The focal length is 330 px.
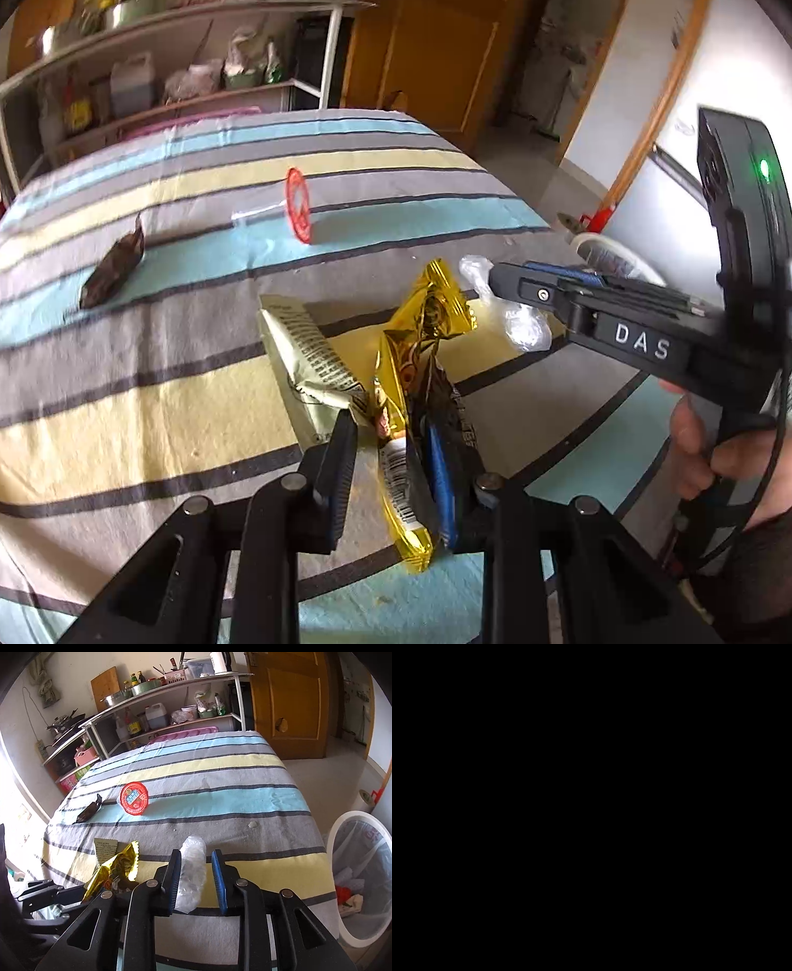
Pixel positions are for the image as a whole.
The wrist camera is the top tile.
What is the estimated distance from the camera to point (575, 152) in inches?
79.28

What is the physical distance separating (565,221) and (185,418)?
1.085 m

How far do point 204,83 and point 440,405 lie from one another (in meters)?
1.246

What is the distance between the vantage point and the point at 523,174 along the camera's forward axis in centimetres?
179.6

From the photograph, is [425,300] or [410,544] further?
[425,300]

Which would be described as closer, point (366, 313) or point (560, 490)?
point (560, 490)

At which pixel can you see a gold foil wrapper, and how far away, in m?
[421, 362], 0.122 m

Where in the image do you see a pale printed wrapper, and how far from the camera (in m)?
[308,362], 0.130 m

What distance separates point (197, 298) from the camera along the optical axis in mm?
153

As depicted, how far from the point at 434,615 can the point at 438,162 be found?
36.1cm

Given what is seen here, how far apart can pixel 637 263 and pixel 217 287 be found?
0.533 m

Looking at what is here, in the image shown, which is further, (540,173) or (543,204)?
(540,173)

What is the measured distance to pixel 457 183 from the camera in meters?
0.292

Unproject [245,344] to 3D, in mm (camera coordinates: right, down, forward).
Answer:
(-71, 10, 143)

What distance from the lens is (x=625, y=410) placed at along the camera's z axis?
16.3 cm

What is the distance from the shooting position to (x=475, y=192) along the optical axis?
0.939 ft

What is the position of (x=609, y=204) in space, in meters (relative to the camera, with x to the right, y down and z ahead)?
(0.826, -0.462, 1.020)

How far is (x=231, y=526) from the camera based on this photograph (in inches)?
2.36

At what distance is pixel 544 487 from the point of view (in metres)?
0.126
